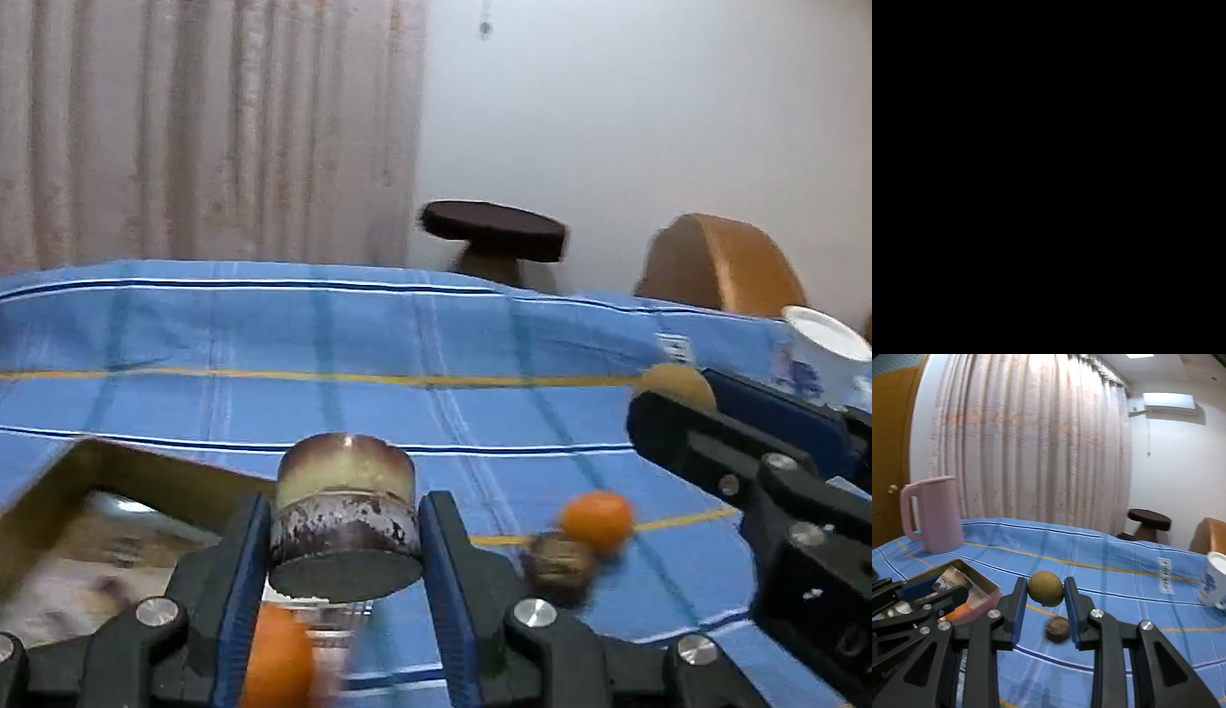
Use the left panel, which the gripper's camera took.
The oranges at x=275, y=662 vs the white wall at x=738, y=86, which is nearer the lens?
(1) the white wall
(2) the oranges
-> (2)
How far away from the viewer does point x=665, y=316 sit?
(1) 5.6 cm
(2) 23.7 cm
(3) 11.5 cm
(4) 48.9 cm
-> (4)
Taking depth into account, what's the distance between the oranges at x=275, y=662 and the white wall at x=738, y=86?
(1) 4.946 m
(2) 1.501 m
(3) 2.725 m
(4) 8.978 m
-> (3)
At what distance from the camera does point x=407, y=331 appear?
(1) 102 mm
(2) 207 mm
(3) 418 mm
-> (3)
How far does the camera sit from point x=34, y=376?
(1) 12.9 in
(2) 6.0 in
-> (1)
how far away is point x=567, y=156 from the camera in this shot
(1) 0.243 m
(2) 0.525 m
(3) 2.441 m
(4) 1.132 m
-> (3)
